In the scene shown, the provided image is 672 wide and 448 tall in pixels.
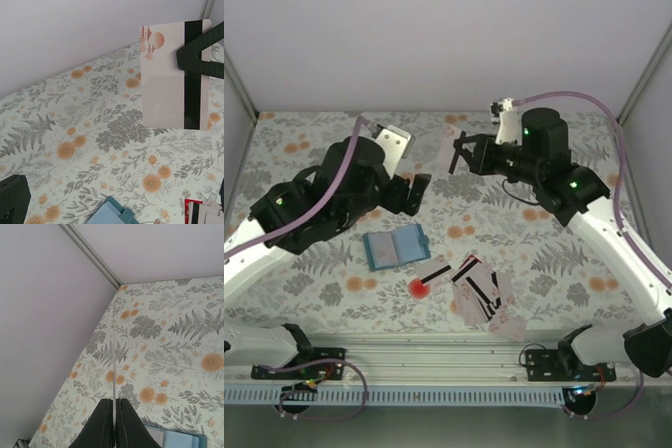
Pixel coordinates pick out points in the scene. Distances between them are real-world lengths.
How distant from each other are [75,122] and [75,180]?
159 mm

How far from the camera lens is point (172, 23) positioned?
0.15 m

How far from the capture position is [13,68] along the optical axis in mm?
593

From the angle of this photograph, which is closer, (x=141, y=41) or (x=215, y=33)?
(x=215, y=33)

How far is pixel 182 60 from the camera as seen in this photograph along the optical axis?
0.509ft

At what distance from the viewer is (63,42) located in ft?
2.00

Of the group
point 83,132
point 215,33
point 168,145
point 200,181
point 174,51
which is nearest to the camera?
point 215,33

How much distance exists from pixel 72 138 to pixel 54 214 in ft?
0.59

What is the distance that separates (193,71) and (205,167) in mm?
387

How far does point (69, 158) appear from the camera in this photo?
50.4cm

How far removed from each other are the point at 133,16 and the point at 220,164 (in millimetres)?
507

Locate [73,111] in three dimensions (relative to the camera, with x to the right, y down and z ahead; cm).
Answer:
(-10.6, -0.1, 58.6)

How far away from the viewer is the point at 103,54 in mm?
715

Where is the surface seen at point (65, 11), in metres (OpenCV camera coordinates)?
(-0.121, -0.264, 0.547)

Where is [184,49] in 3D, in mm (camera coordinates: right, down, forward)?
(55, -47, 152)

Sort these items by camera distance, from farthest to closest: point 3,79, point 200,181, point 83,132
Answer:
point 3,79, point 83,132, point 200,181

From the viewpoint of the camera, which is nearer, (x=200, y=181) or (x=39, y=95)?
(x=200, y=181)

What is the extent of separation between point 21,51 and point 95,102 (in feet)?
0.80

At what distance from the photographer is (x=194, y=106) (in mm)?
161

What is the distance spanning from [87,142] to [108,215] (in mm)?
180

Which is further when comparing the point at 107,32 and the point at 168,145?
the point at 107,32

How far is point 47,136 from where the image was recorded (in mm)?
543

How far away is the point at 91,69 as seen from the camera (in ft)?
2.23
